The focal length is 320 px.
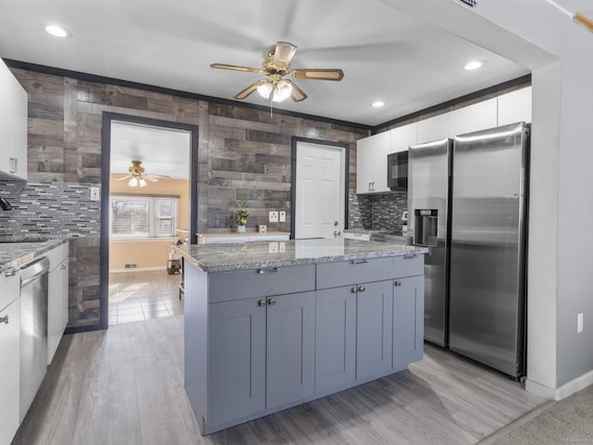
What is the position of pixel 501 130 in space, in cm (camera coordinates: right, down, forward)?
(149, -67, 240)

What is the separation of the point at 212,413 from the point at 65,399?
109cm

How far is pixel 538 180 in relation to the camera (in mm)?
2176

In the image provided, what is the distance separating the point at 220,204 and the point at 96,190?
4.16ft

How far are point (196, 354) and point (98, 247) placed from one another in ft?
6.61

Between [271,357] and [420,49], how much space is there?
259 cm

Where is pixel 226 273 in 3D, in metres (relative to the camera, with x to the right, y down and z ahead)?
(-0.34, 0.25, 1.56)

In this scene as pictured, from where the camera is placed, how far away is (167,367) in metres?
2.40

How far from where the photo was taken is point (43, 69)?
9.32ft

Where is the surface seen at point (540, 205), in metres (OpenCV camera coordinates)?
(1.59, -0.11, 2.17)

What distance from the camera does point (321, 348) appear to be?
1.89 metres

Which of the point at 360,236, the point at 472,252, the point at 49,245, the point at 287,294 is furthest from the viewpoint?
the point at 360,236

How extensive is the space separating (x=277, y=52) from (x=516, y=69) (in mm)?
2206

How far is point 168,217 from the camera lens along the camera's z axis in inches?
295

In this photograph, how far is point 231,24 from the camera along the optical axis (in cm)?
228

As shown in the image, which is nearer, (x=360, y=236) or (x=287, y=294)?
(x=287, y=294)

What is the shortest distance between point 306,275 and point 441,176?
68.4 inches

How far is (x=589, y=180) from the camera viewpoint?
7.53 ft

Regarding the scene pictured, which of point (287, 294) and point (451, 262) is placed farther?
point (451, 262)

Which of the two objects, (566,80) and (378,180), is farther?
(378,180)

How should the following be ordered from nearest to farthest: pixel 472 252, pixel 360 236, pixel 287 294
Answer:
pixel 287 294
pixel 472 252
pixel 360 236

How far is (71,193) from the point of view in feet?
9.80

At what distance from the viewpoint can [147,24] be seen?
2271 millimetres
